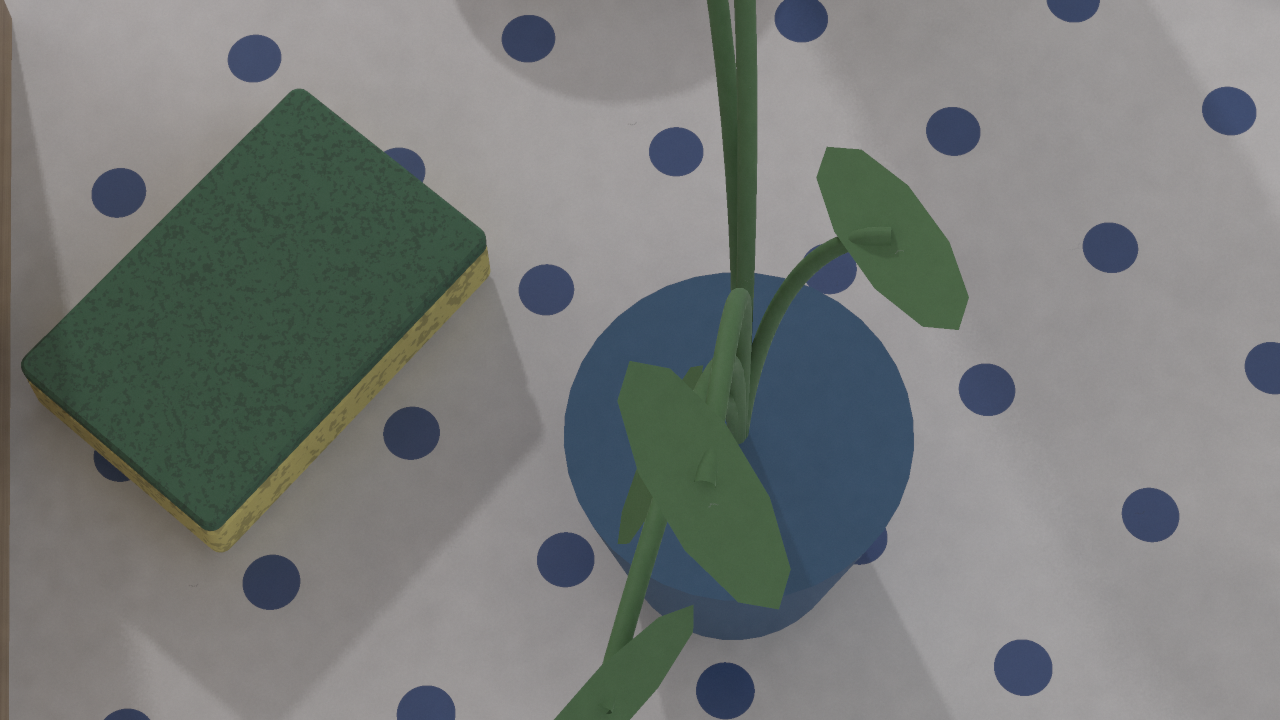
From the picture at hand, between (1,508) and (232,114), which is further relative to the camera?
(232,114)

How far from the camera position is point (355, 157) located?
0.794 meters

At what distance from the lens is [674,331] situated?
2.356 ft

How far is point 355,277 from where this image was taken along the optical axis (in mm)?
780

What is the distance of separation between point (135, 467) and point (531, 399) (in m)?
0.108

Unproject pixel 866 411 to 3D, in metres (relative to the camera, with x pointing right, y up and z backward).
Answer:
(0.055, -0.012, -0.710)

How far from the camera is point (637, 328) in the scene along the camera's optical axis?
719mm

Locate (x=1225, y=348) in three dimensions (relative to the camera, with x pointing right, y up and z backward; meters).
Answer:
(0.160, 0.003, -0.798)

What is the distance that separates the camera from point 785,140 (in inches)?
32.36

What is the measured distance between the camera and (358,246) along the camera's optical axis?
0.784 metres

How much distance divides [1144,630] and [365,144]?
24.6 cm

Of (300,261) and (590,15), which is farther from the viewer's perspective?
(590,15)

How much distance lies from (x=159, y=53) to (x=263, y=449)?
0.450ft

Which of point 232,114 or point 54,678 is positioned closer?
point 54,678

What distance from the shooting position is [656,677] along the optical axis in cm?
51.9

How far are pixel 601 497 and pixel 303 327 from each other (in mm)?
116

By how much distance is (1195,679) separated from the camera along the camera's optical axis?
763mm
